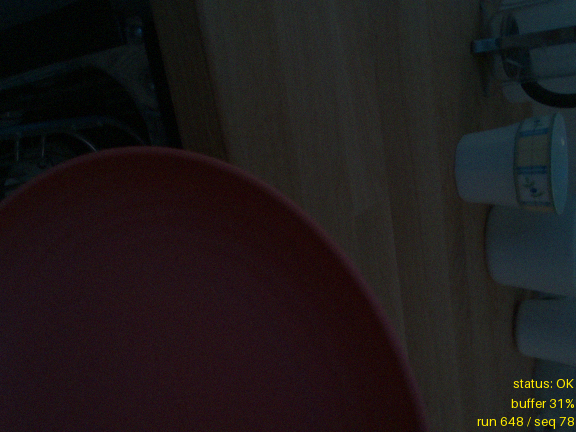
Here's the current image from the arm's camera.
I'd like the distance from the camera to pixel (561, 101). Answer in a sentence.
The depth is 531 mm.
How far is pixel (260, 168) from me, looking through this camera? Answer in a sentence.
Its depth is about 254 mm.
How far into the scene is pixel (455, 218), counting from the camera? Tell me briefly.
477 mm.
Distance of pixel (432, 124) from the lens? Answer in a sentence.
The depth is 428 mm.
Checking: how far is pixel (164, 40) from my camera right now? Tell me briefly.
224 mm.
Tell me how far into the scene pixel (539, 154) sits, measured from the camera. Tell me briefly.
Estimated at 421 mm.
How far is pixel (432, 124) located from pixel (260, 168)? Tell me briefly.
About 220 mm, straight-line.
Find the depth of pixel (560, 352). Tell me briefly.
Maybe 635 mm.
